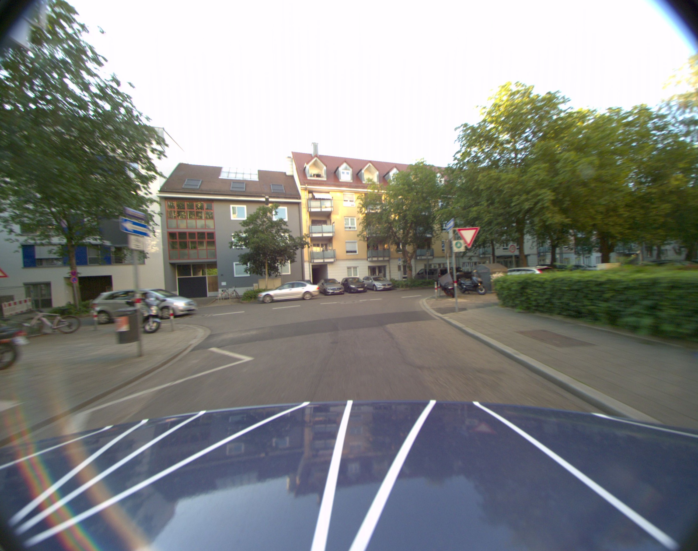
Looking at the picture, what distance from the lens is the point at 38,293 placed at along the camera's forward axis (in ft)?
66.7

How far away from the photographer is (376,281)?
941 inches

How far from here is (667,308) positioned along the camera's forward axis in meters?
4.12

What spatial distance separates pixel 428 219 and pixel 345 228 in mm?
9262

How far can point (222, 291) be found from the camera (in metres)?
22.0

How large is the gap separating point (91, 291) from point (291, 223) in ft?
61.5

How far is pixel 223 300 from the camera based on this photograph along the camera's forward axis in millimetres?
22032

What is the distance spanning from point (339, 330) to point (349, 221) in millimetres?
23156

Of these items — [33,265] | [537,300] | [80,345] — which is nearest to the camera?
[537,300]

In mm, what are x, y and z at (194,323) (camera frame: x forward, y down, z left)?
(10973, 2043, 6988)

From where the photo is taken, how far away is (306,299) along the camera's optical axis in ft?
57.9

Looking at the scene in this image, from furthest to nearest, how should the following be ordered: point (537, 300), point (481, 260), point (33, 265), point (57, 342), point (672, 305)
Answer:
point (481, 260) → point (33, 265) → point (57, 342) → point (537, 300) → point (672, 305)

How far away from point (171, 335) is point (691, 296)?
12562 mm

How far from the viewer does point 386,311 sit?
10873mm

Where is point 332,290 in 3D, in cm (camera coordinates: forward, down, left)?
(2179, 106, 155)

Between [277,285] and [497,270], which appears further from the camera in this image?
[277,285]

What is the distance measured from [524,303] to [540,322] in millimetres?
743

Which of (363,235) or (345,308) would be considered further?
(363,235)

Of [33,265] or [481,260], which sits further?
[481,260]

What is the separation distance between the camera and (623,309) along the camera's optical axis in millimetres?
4859

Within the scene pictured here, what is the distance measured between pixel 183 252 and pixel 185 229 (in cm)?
219

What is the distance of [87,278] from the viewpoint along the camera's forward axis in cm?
2181

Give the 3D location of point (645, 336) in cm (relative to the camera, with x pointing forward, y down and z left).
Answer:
(417, 99, -502)
